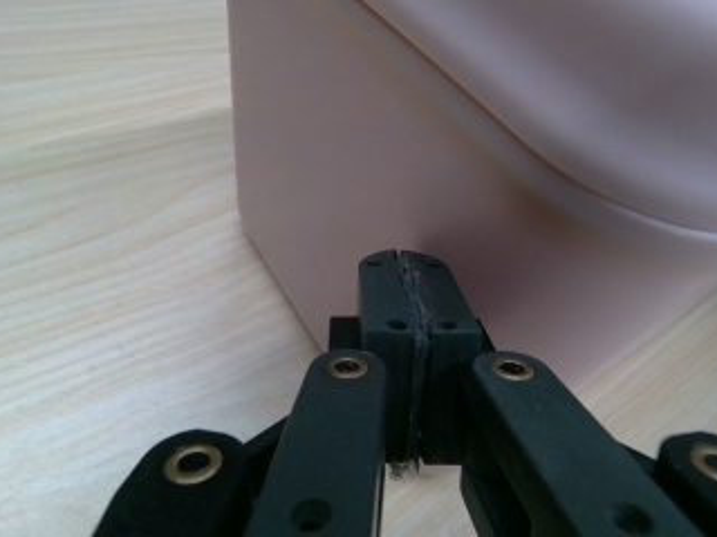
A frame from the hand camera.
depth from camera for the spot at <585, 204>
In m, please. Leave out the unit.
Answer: 0.068
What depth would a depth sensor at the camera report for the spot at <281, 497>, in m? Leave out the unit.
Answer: 0.052
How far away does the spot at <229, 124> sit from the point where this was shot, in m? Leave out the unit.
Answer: 0.268
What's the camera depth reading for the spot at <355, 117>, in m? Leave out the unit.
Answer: 0.103
